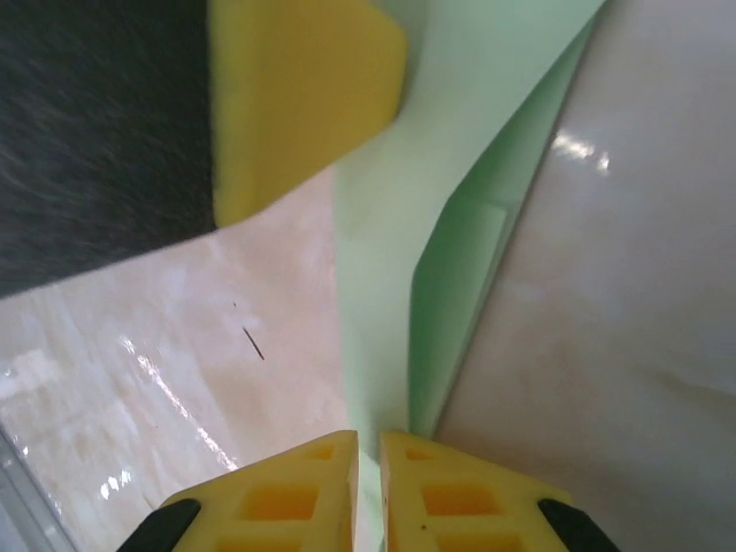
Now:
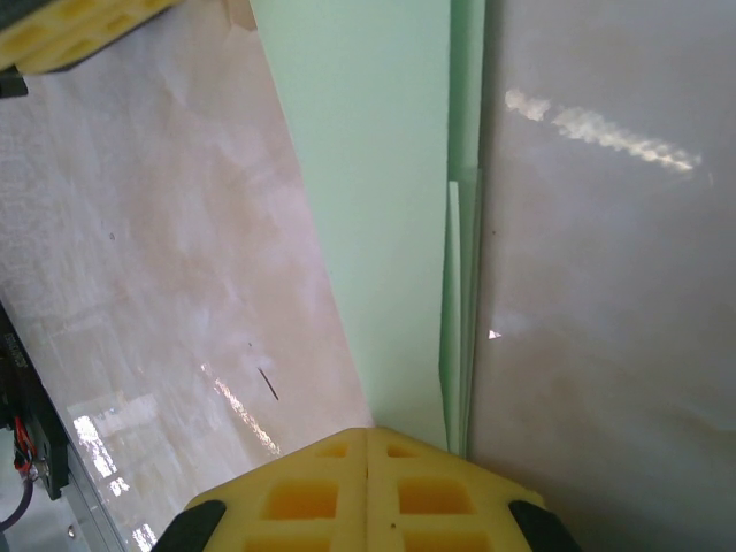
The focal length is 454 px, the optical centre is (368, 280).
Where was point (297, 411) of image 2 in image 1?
[285, 370]
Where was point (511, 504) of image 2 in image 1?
on the gripper
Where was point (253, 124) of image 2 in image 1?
hidden
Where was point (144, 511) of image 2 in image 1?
[84, 473]
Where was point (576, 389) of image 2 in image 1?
[575, 353]
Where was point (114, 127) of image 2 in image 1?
hidden
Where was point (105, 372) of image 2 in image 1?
[40, 328]
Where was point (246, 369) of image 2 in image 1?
[228, 329]
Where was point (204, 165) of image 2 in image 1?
hidden
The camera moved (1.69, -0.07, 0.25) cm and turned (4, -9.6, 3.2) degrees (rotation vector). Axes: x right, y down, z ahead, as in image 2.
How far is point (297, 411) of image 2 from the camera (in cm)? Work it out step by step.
Same point in image 1: (285, 370)
Lens distortion: small
Corrected for the turn = (285, 370) rotated by (-4, 9.6, -3.2) degrees = (367, 404)
Disparity in x = 367 − 297 = 70 px
Pixels from centre = 367 − 368 = -1 px
Depth = (focal length × move right − pixels from centre × move ahead) ÷ disparity = (454 × 1.69 − (-1) × 0.25) ÷ 70 = (767.26 − (-0.25)) ÷ 70 = 767.51 ÷ 70 = 11.0 cm
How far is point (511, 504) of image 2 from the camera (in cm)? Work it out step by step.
Same point in image 1: it moves with the camera, so can't triangulate
Depth ≈ 6.2 cm
